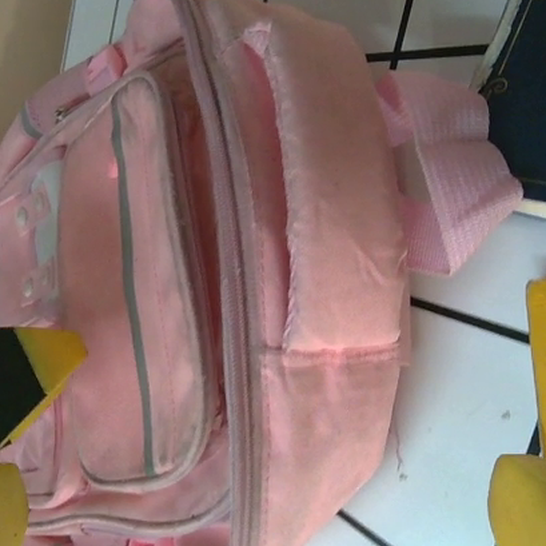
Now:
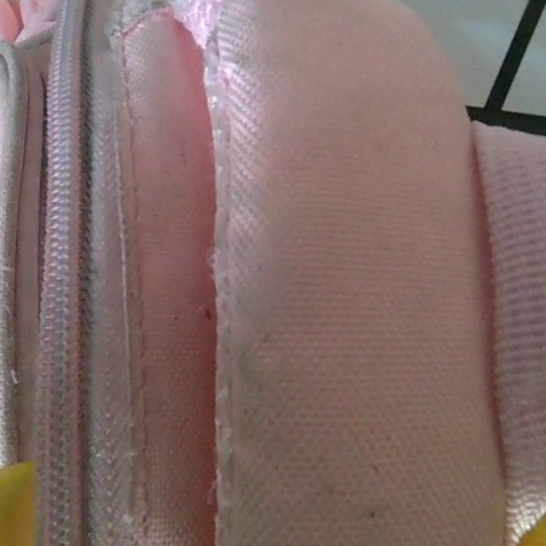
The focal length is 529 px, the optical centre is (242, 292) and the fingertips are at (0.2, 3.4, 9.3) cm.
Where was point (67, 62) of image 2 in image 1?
[198, 66]
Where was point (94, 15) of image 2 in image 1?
[204, 45]
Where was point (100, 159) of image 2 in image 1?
[223, 104]
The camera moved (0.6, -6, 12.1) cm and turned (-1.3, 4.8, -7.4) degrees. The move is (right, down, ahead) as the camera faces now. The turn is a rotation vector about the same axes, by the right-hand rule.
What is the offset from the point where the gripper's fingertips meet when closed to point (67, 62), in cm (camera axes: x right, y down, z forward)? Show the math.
Match in image 1: (198, 66)
Lens distortion: small
Without the rotation = (198, 66) rotated by (1.3, -4.8, 7.4) degrees = (183, 43)
Parallax in x = 183 - 67 = 116 px
Pixels from centre = 183 - 242 = -59 px
Depth = (focal length * move right - pixels from centre * move ahead) / parallax = (529 * 0.6 - (-59) * 12.1) / 116 = (317.4 - (-713.9)) / 116 = 1031.3 / 116 = 8.9 cm
Right of the camera = (x - centre x) * depth / focal length = (67 - 242) * 8.9 / 529 = -2.9 cm
Down from the camera = (y - centre y) * depth / focal length = (62 - 292) * 8.9 / 529 = -3.9 cm
Offset = (right, down, depth) - fingertips = (-2.9, -3.9, 8.9) - (0.2, 3.4, 9.3) = (-3.1, -7.3, -0.4) cm
Between the fingers? no
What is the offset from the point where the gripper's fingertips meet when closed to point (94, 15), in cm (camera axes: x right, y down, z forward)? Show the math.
Match in image 1: (204, 45)
Lens distortion: small
Without the rotation = (204, 45) rotated by (1.3, -4.8, 7.4) degrees = (192, 23)
Parallax in x = 192 - 94 = 98 px
Pixels from centre = 192 - 242 = -50 px
Depth = (focal length * move right - pixels from centre * move ahead) / parallax = (529 * 0.6 - (-50) * 12.1) / 98 = (317.4 - (-605)) / 98 = 922.4 / 98 = 9.4 cm
Right of the camera = (x - centre x) * depth / focal length = (94 - 242) * 9.4 / 529 = -2.6 cm
Down from the camera = (y - centre y) * depth / focal length = (15 - 292) * 9.4 / 529 = -4.9 cm
Offset = (right, down, depth) - fingertips = (-2.6, -4.9, 9.4) - (0.2, 3.4, 9.3) = (-2.8, -8.3, 0.1) cm
Between the fingers? no
